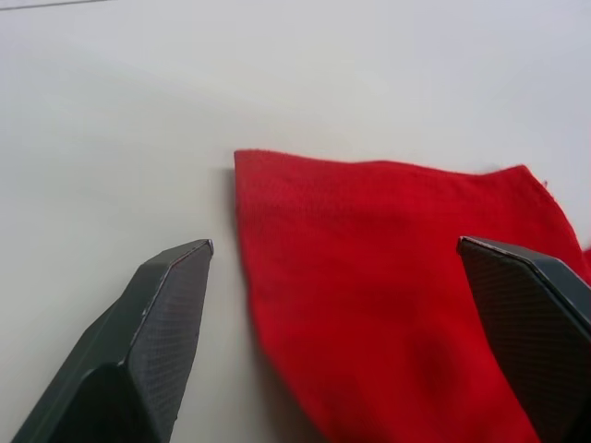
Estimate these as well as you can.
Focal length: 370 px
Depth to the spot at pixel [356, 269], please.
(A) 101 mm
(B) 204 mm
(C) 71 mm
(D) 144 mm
A
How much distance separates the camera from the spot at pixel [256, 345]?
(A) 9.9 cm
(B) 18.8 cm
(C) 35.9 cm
A
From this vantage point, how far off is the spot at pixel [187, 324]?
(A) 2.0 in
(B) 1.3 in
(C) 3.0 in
C
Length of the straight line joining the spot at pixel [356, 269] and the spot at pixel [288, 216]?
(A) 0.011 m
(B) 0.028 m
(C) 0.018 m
B
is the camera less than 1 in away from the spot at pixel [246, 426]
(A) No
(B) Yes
A
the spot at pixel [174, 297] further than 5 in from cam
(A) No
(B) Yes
A
